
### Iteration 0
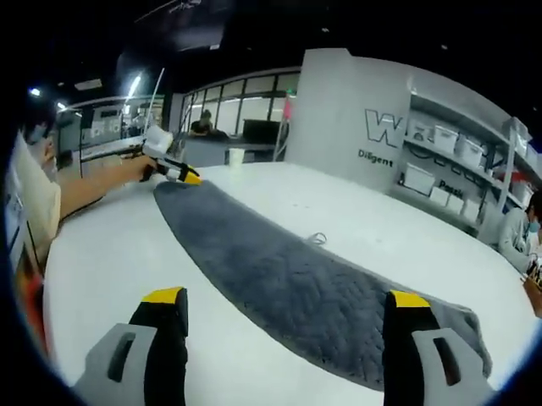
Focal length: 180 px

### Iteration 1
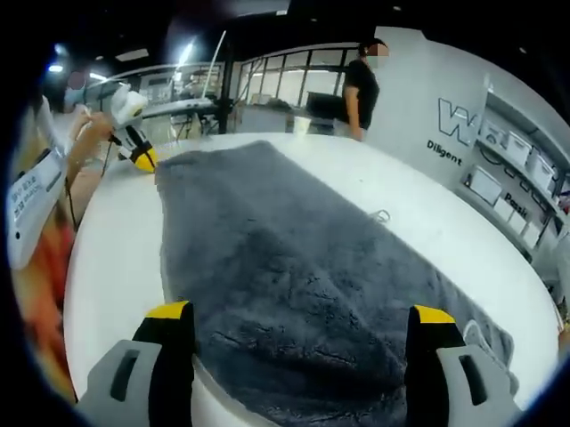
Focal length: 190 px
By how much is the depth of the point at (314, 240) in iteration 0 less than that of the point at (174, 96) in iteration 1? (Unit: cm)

286.1 cm

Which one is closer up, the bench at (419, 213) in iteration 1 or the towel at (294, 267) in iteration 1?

The towel

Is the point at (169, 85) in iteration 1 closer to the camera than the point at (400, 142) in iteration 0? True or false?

False

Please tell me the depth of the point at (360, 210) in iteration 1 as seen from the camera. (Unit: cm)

30.8 cm

